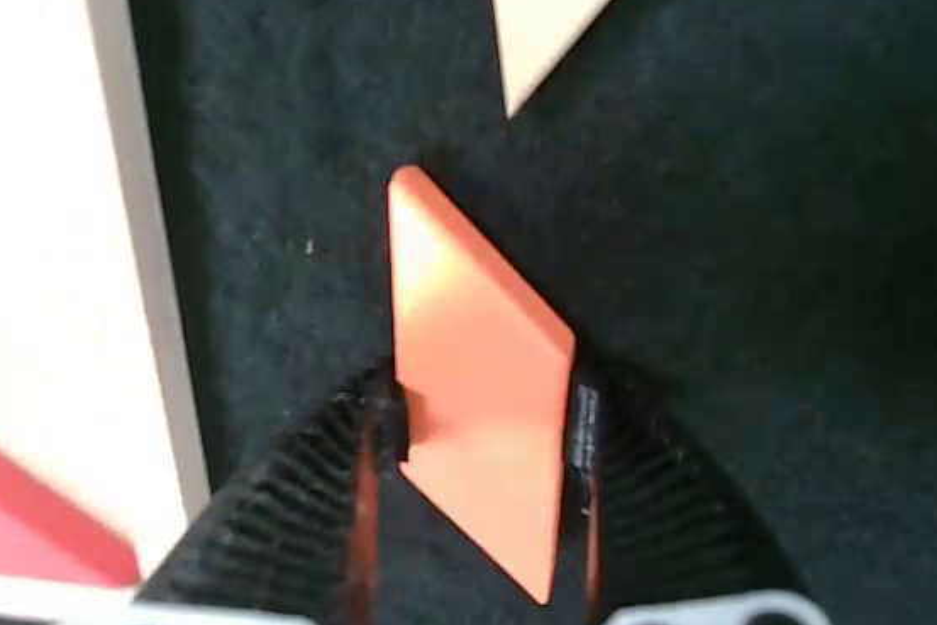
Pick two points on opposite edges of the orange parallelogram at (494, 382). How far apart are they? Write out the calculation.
Real size: about 2.6 cm
Edges: (402, 387), (569, 379)
Size in the image = sqrt((569 - 402)^2 + (387 - 379)^2) = 167 px
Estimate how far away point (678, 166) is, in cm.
10.2
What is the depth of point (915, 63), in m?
0.095
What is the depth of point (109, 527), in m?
0.136
